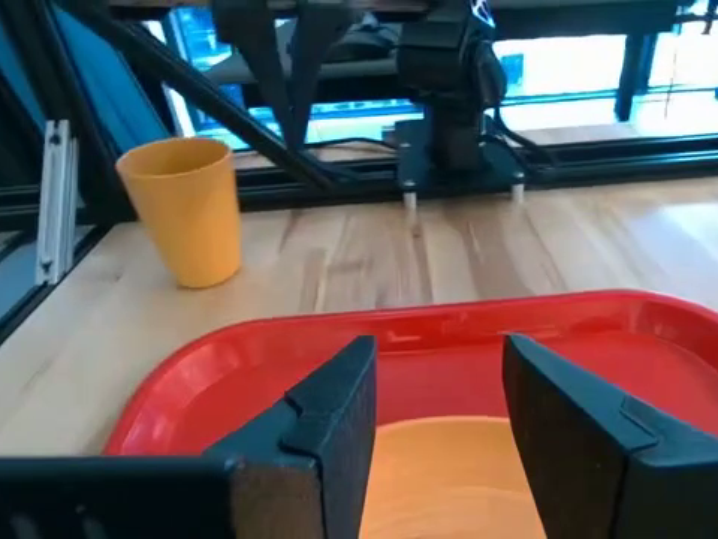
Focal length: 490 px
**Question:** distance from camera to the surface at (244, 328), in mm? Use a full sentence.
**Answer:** The depth of the surface at (244, 328) is 318 mm.

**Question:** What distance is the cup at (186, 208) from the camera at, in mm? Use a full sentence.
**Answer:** The cup at (186, 208) appears at a camera distance of 375 mm.

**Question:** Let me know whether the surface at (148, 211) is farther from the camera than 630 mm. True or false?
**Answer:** False.

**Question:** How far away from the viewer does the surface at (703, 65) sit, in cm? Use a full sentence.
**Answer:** Along the camera's viewing axis, the surface at (703, 65) is 282.4 cm out.

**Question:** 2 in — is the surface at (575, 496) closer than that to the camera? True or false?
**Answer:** False.

